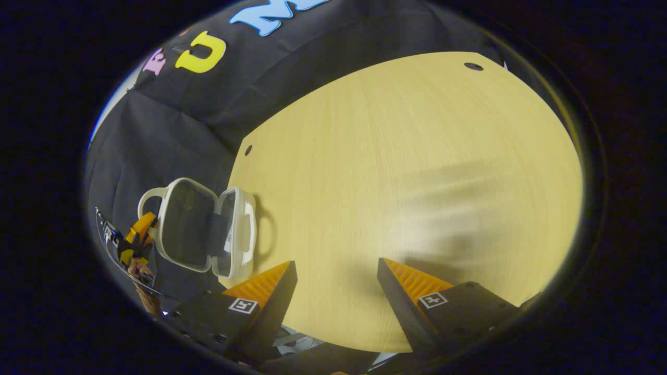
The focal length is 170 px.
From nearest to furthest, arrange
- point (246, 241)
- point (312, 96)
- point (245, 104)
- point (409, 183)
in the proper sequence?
point (409, 183), point (246, 241), point (312, 96), point (245, 104)

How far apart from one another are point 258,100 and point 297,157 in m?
0.526

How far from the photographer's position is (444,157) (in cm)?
18.7

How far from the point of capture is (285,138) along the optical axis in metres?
0.421

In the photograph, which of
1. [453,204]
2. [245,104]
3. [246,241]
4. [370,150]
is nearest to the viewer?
[453,204]

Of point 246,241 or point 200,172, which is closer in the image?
point 246,241

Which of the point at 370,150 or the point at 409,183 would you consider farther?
the point at 370,150

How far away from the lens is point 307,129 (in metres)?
0.375

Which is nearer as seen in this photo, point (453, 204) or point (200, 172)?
point (453, 204)

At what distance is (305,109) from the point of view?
1.385 ft

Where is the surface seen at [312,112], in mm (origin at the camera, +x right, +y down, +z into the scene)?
(-57, -236, 393)

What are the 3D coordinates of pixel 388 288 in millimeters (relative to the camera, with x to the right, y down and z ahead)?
(44, 88, 107)

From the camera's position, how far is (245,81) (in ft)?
1.608

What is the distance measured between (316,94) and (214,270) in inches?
27.09

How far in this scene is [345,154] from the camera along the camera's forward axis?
285 mm

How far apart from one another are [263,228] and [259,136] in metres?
0.394

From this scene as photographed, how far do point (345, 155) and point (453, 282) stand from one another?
27.5cm

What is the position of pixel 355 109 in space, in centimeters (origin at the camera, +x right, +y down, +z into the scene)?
(4.5, -19.6, 30.8)

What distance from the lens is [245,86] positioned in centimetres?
51.7

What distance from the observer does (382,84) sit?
291 mm

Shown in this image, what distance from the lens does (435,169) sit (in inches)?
7.52

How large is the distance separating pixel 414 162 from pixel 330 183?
0.141 m

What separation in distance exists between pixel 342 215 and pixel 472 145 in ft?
0.753
